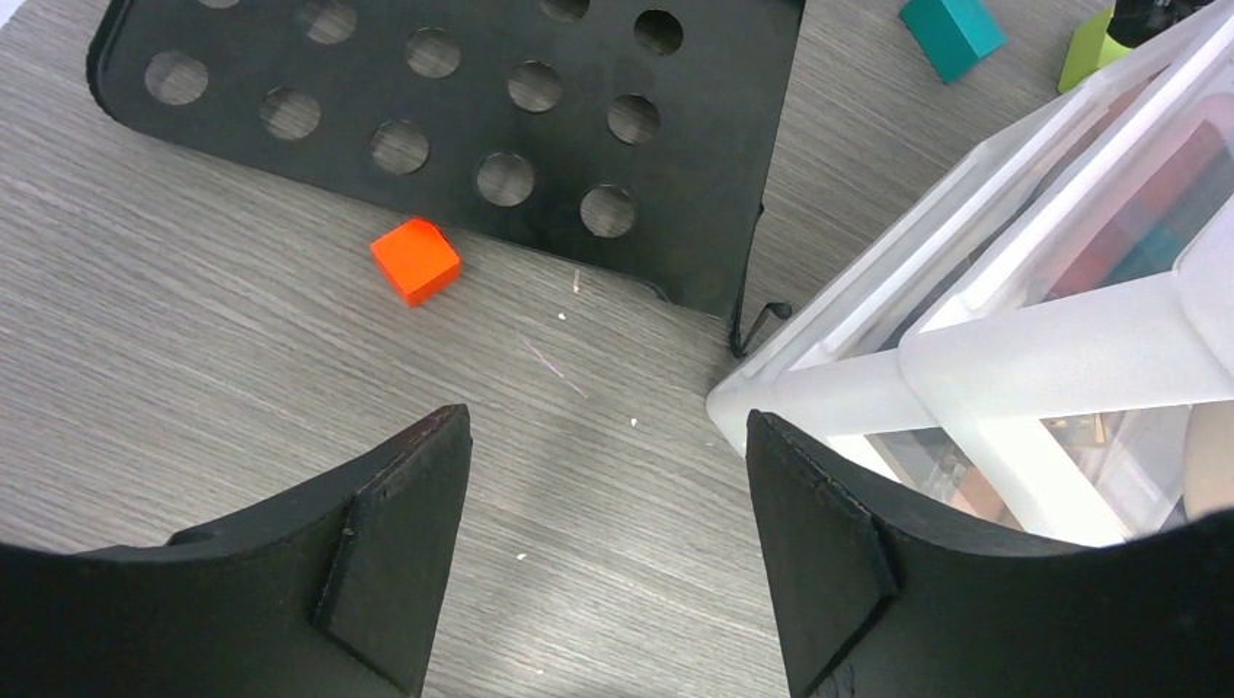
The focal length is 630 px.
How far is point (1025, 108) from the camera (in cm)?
36.4
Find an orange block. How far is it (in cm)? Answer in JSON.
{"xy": [414, 253], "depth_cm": 24.0}
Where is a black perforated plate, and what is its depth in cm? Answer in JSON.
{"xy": [246, 54], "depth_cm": 24.3}
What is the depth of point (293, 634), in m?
0.069
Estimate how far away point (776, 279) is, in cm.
30.3
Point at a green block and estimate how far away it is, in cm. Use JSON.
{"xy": [1095, 51], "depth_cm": 35.5}
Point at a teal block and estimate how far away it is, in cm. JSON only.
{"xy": [945, 35], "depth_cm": 33.7}
